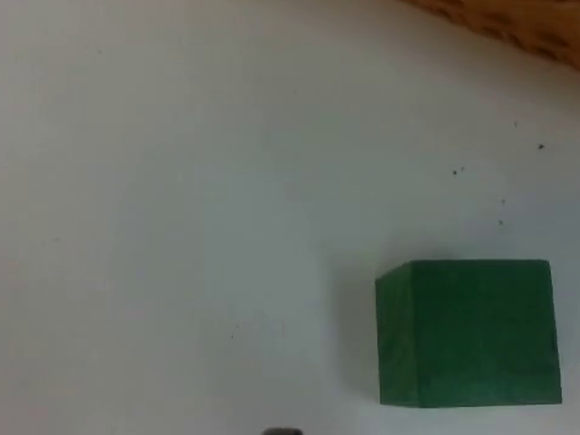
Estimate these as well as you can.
Q1. Determine whether the green cube is narrower than 50 millimetres. Answer yes or no.
A1. No

